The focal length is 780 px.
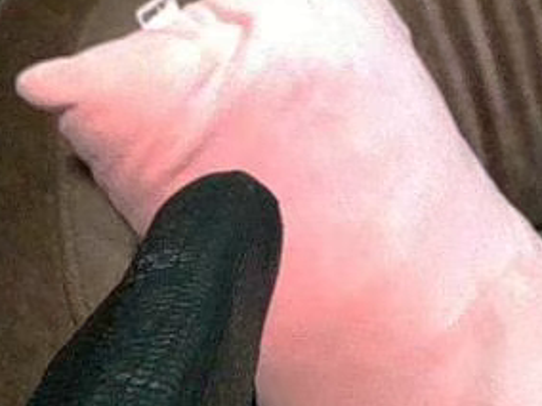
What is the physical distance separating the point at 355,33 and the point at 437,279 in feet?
0.538

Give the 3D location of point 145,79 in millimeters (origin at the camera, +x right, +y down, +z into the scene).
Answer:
(-65, -66, 422)

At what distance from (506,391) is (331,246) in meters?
0.145

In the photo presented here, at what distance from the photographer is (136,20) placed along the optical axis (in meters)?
0.547

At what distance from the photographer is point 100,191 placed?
46.7 cm

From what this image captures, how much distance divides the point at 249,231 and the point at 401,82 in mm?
427

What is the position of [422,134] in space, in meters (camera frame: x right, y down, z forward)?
(0.097, -0.044, 0.492)

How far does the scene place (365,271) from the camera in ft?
1.437

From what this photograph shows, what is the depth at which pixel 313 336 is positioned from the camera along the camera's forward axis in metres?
0.435

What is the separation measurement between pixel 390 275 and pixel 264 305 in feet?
1.167

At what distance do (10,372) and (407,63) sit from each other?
30.4 centimetres

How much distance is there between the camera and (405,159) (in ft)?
1.543

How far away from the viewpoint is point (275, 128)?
43.6 cm

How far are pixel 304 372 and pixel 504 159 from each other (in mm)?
349

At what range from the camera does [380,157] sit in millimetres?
459

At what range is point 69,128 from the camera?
429 millimetres

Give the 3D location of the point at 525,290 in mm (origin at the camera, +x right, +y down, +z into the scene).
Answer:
(170, 59, 510)

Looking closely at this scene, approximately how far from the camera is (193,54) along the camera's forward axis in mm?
433
